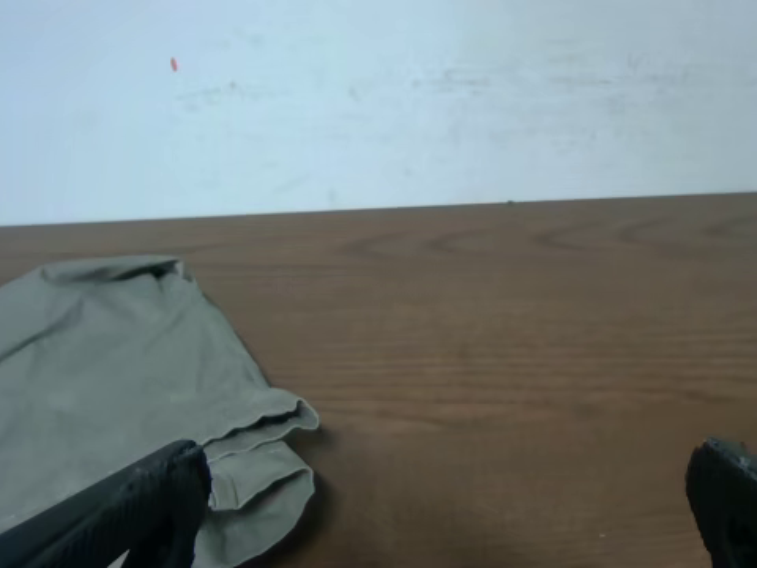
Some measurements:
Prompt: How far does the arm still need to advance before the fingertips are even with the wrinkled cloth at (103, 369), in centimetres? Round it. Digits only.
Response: 16

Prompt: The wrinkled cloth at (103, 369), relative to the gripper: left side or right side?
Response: left

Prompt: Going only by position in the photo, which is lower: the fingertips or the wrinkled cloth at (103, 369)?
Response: the fingertips

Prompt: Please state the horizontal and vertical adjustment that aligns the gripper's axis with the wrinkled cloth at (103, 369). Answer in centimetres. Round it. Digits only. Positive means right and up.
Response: [-19, -9]

